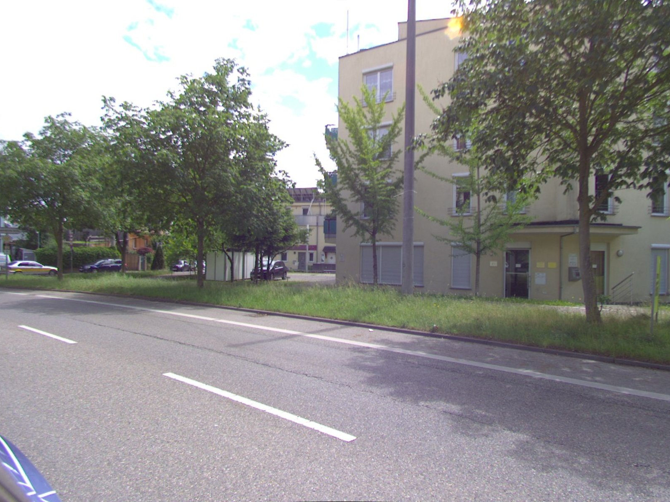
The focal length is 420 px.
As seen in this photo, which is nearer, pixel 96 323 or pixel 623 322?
pixel 623 322

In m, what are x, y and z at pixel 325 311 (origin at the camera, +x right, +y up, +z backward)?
(-0.24, -1.54, -10.88)

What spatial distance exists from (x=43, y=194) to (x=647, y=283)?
1113 inches

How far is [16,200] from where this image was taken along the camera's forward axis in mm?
20397

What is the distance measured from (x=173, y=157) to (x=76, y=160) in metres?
11.9

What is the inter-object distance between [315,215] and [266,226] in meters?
39.3

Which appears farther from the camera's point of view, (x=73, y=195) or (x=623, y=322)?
(x=73, y=195)

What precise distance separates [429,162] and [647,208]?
9264mm

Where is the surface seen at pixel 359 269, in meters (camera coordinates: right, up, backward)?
(1.28, -0.92, -21.77)

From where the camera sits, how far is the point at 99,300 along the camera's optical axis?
15.9 meters

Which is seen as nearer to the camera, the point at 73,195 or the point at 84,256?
the point at 73,195

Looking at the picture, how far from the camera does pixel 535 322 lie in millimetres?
8378

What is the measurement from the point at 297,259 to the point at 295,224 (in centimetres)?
2888

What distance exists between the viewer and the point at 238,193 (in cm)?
1513

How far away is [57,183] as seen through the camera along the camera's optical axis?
21.2m

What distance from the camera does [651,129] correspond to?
742 cm

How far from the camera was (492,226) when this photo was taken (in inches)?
586

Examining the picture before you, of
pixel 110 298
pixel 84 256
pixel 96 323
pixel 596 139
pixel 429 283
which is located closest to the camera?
pixel 596 139

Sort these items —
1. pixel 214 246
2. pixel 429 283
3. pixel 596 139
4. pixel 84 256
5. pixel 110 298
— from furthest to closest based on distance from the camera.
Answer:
1. pixel 84 256
2. pixel 214 246
3. pixel 429 283
4. pixel 110 298
5. pixel 596 139

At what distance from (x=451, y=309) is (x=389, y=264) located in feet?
36.0

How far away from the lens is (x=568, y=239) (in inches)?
652

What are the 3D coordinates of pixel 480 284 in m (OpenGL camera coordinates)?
(6.45, -1.44, -18.32)

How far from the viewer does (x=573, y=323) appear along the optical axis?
7797mm
